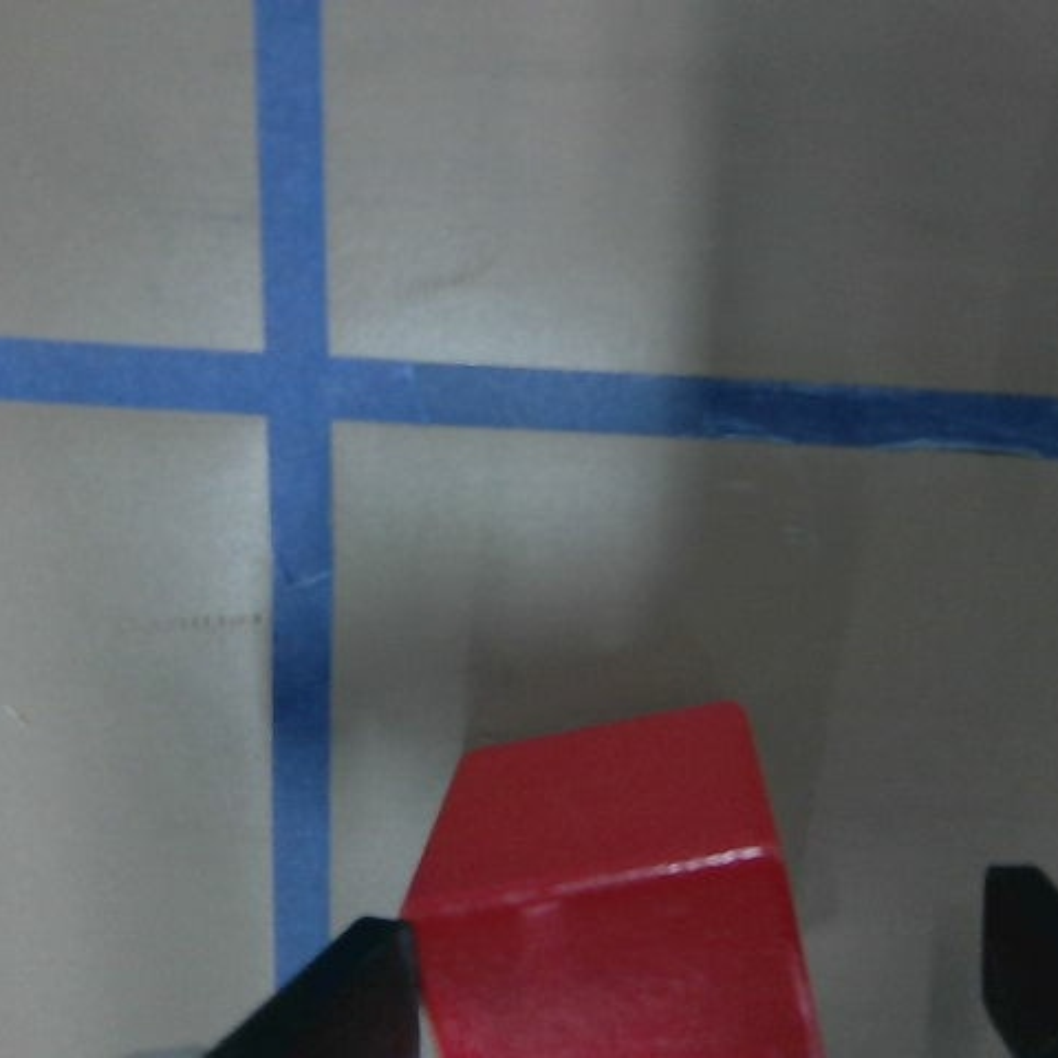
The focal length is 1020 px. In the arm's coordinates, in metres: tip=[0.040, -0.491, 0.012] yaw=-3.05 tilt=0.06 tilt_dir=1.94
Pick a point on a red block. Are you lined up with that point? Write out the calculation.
Red block: at (600, 909)
Going straight down, the gripper lands at: (682, 899)
Offset right in the image ≈ -0.013 m
Offset up in the image ≈ 0.016 m
Image right, in the arm's axes = (cos(yaw), sin(yaw)) = (cos(-3.05), sin(-3.05)) = (-0.996, -0.091)
Image up, in the arm's axes = (-sin(yaw), cos(yaw)) = (0.091, -0.996)
Move = offset right × image right + offset up × image up = -0.013 × (-0.996, -0.091) + 0.016 × (0.091, -0.996) = (0.014, -0.015) m
Goal = tip + move = (0.040, -0.491) + (0.014, -0.015) = (0.054, -0.506) m
Distance to move = √(0.014² + (-0.015)²) = 0.021 m
Lined up (within 0.02 m)? 0.021 ≥ 0.02, so no
